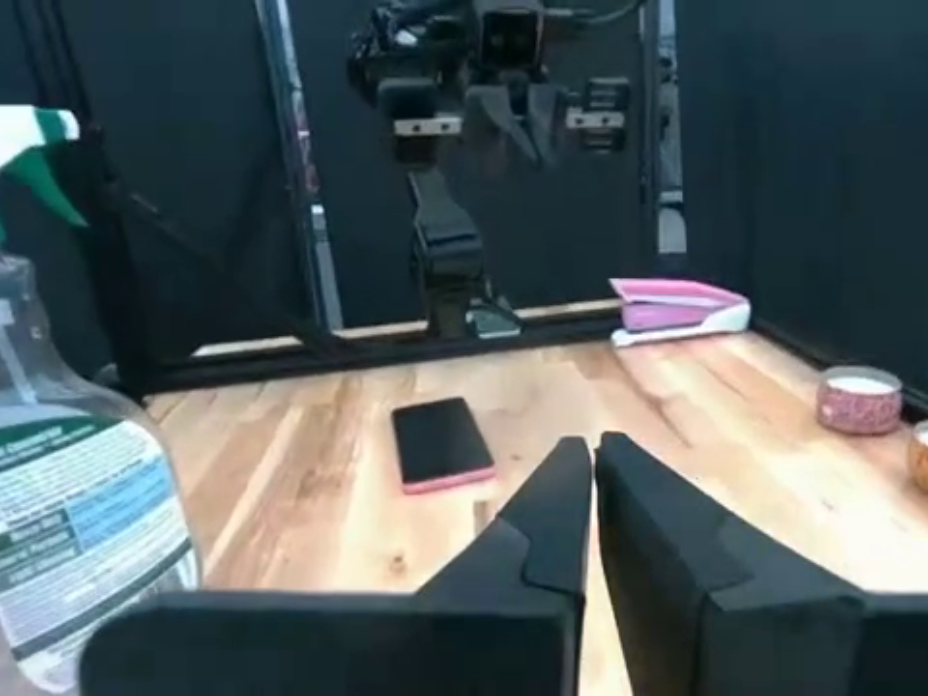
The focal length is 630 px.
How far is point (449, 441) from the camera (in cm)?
53.8
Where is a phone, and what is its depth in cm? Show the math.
Position in the image: (441, 447)
Endpoints: (398, 452), (482, 437)
Size in pixels = √((482 − 398)² + (452 − 437)²) = 85 px
Actual size ≈ 7.1 cm
Depth = focal length × actual size ÷ size in pixels = 630 × 7.1 ÷ 85 = 52.6 cm
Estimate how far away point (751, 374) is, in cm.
63.8
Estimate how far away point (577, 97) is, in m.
0.471
